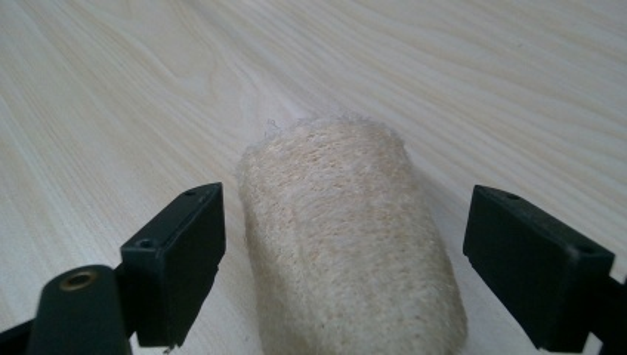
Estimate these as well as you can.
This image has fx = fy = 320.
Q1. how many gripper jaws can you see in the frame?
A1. two

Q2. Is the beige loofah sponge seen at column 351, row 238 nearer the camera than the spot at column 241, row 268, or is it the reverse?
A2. The beige loofah sponge seen at column 351, row 238

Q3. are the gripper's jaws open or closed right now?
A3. open

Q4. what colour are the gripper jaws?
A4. black

